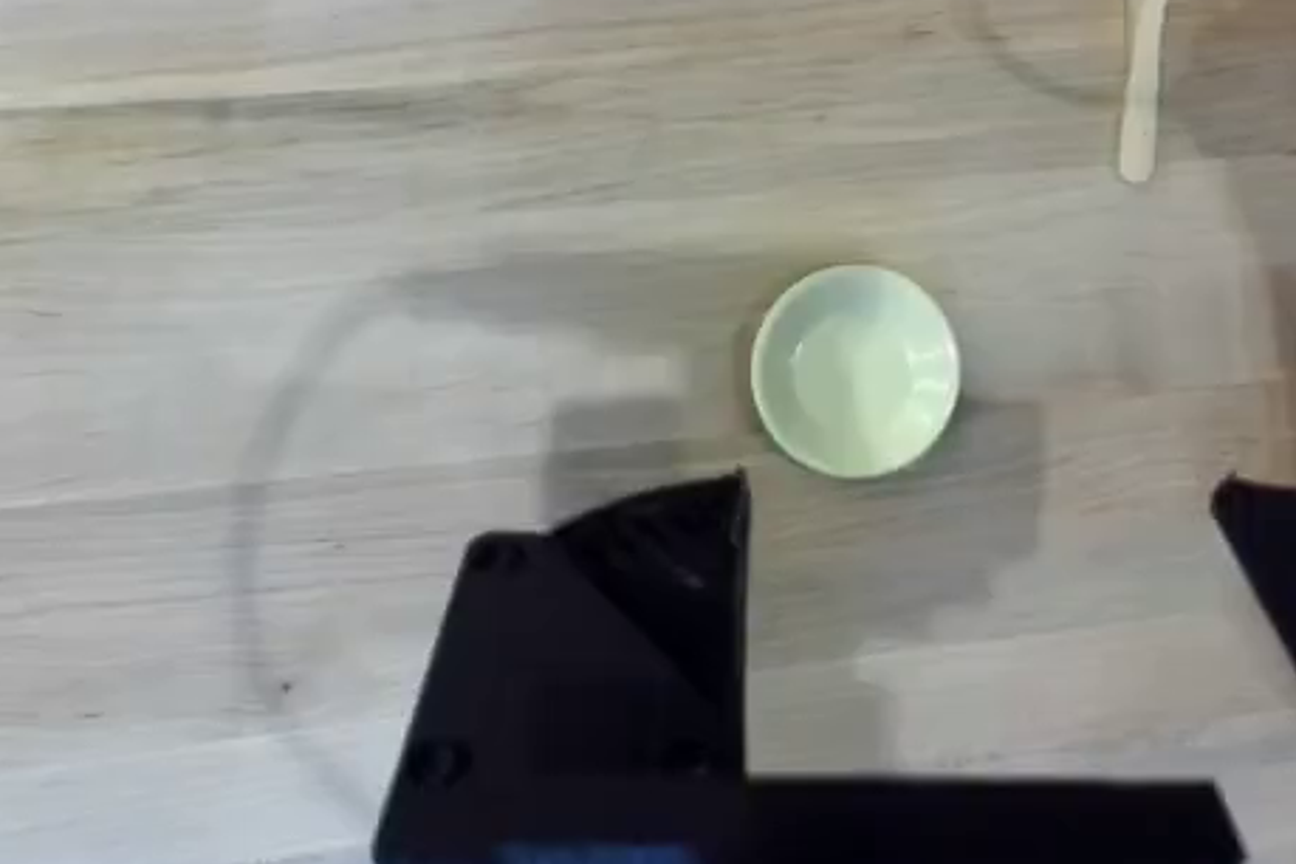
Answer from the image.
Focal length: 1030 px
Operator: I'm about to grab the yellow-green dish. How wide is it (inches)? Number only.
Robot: 3.2
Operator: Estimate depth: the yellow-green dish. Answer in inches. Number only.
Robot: 15.5
